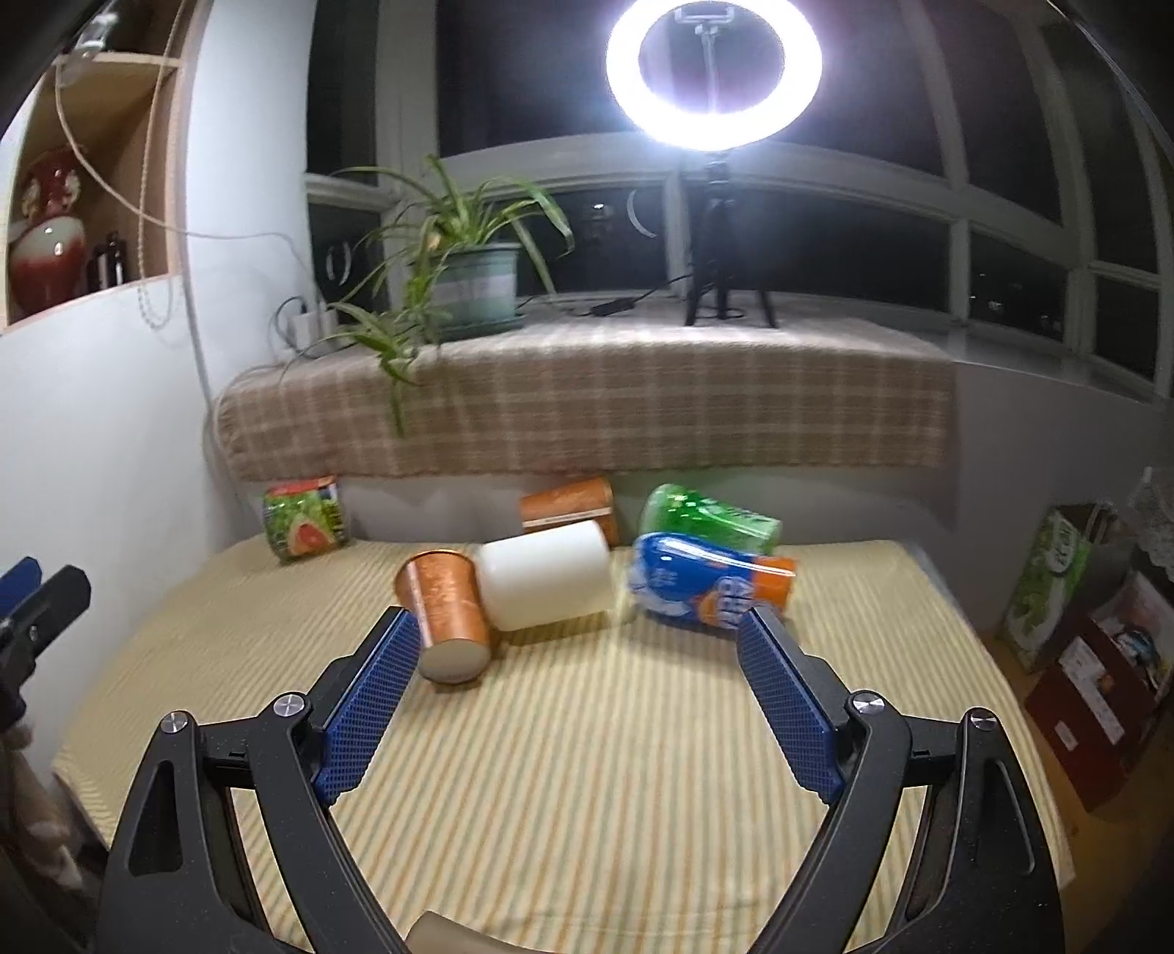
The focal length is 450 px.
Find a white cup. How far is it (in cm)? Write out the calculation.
Position in the image: (552, 574)
Edge pixels: (480, 591), (609, 562)
Size in pixels = sqrt((609 - 480)**2 + (591 - 562)**2) = 132 px
True size ~ 9.6 cm
Distance = focal length * true size / size in pixels = 450 * 9.6 / 132 = 32.7 cm
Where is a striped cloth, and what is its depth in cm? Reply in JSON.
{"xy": [601, 796], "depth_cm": 21.4}
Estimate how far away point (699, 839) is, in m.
0.181
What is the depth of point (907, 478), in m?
0.414
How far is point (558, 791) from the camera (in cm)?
21.9
